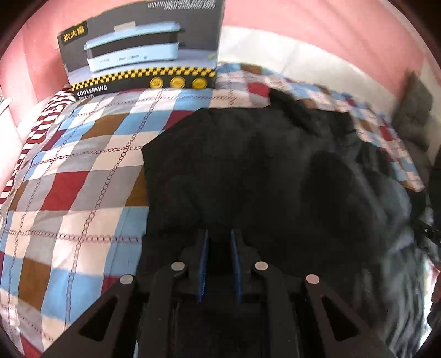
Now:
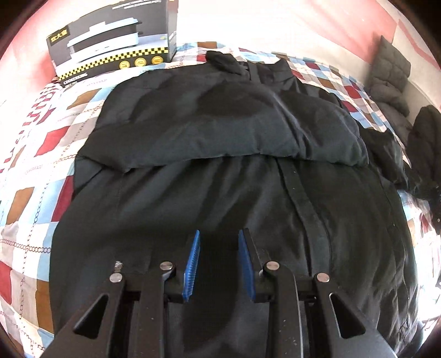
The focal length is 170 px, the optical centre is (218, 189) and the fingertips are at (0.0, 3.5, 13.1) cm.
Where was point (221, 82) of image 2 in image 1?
[300, 141]
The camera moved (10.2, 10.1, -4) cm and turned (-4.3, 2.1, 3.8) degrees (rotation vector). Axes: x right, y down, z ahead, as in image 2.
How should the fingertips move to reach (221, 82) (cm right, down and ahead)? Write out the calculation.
Match in image 1: (300, 141)
Lens distortion: too large to triangulate
Estimated depth ≈ 24.6 cm
Right of the camera ≈ 0.5 cm
Down from the camera ≈ -18.1 cm
Offset = (right, down, depth) − fingertips = (0.5, -18.1, 24.6) − (0.0, 3.5, 13.1) = (0.5, -21.6, 11.5) cm
Between the fingers? no
